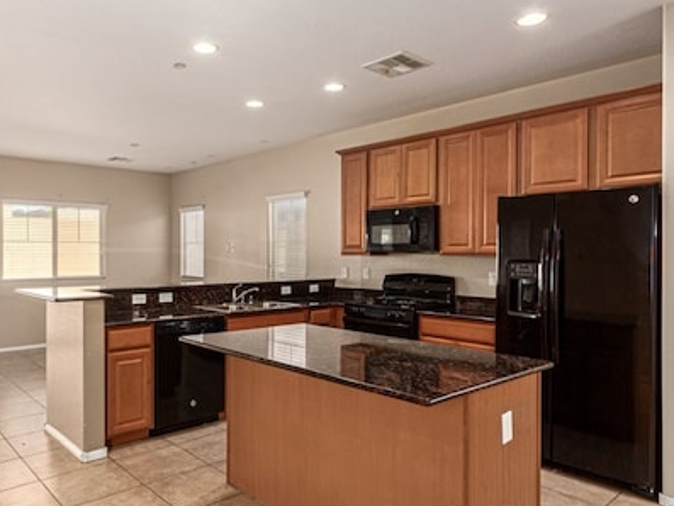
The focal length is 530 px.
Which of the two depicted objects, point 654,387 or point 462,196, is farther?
point 462,196

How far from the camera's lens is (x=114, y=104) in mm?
4466

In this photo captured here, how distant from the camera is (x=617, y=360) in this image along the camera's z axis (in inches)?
128

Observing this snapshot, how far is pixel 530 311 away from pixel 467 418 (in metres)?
1.85

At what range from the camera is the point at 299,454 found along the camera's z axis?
2.56m

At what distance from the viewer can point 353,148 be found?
5283 mm

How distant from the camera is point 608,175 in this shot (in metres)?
3.76

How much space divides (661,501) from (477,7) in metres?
2.85

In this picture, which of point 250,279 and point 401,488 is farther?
point 250,279

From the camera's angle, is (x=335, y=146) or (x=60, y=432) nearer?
(x=60, y=432)

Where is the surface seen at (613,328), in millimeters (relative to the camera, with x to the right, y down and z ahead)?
(1552, 434, 3262)

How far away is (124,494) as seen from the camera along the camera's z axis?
9.23 feet

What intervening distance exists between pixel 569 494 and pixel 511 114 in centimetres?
276

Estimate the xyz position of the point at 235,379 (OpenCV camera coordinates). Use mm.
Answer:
(-580, 710, 2892)

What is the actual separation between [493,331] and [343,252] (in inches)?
73.0

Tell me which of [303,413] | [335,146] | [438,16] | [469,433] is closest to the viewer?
[469,433]

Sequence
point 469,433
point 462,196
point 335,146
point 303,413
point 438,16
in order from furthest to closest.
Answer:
point 335,146
point 462,196
point 438,16
point 303,413
point 469,433

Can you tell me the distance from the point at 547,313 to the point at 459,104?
226cm

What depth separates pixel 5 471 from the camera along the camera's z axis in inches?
119

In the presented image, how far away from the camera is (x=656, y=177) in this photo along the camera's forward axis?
3.58m

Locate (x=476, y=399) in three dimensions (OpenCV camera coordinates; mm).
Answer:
(484, 526, 1968)

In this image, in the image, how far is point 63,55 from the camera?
330 centimetres

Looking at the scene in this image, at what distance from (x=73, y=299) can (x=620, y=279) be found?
3276mm
